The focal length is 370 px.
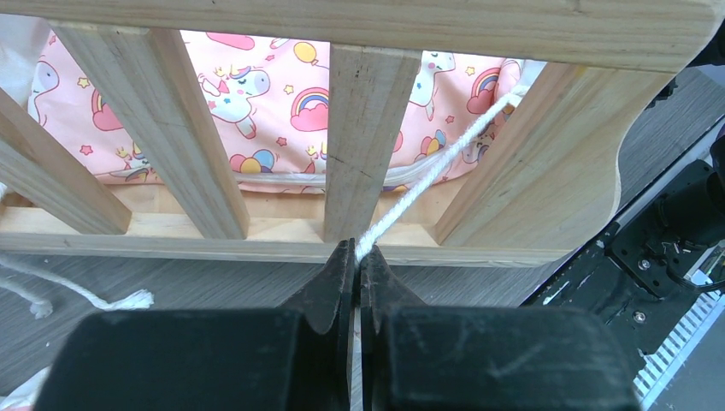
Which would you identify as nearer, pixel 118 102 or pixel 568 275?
pixel 118 102

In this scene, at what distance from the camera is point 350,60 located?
0.336ft

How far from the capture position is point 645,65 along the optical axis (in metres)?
0.10

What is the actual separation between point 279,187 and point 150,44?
155 millimetres

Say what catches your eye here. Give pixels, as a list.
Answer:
- white string [428, 175]

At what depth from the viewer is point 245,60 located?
237mm

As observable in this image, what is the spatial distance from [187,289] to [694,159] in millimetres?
600

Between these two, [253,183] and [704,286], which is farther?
[704,286]

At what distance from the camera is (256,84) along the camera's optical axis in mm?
237

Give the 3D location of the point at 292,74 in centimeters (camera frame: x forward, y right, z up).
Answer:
(24.5, -4.6, 8.9)

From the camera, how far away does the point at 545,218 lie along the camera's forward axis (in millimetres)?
201

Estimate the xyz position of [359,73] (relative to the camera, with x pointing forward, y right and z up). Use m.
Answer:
(0.106, -0.001, 0.039)

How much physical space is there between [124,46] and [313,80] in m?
0.16

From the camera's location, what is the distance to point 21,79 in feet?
0.72

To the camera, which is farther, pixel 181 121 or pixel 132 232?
pixel 132 232

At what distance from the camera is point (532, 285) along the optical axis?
1.192 feet

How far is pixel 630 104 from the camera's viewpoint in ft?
0.39

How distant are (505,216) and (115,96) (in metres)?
0.18
